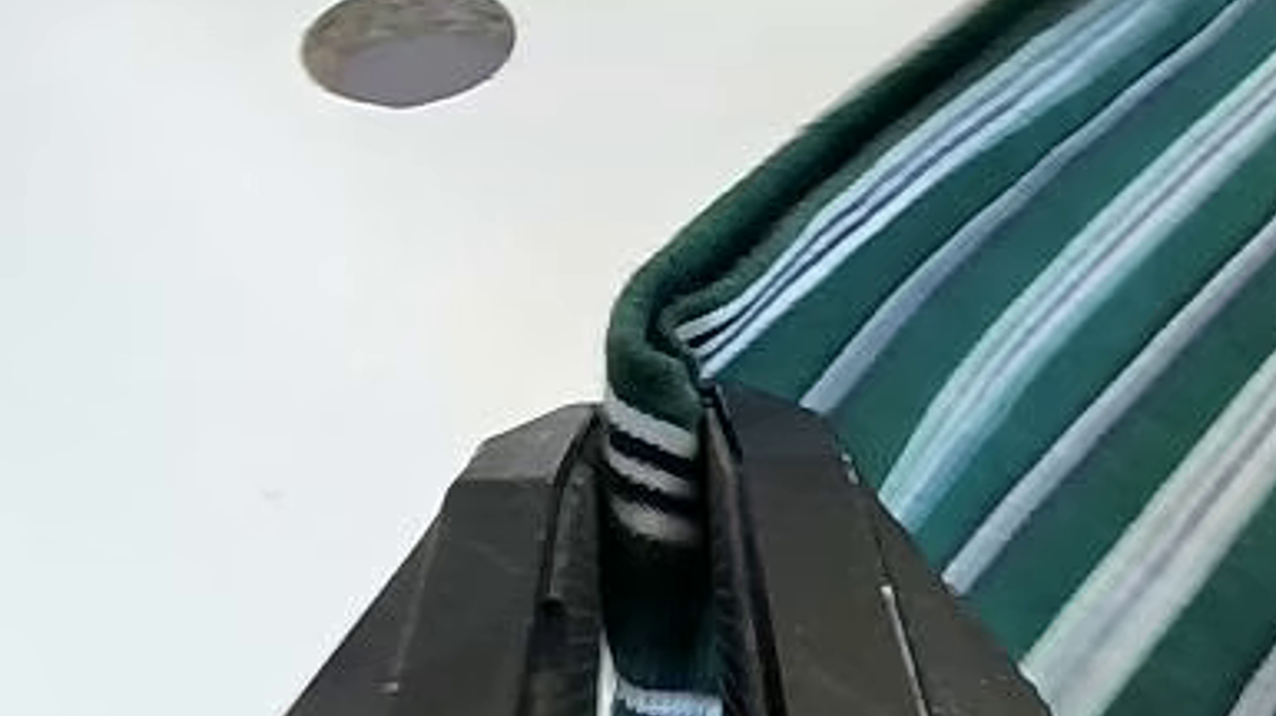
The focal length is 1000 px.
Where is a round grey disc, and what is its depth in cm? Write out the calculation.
Pixel: (412, 38)
Endpoints: (303, 44), (515, 44)
Apparent span = 515 - 303 = 212 px
True span ≈ 6.2 cm
Distance = focal length × true span / apparent span = 1000 × 6.2 / 212 = 29.2 cm
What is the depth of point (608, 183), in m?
0.25
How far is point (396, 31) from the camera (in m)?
0.30
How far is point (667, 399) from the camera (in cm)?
9.4
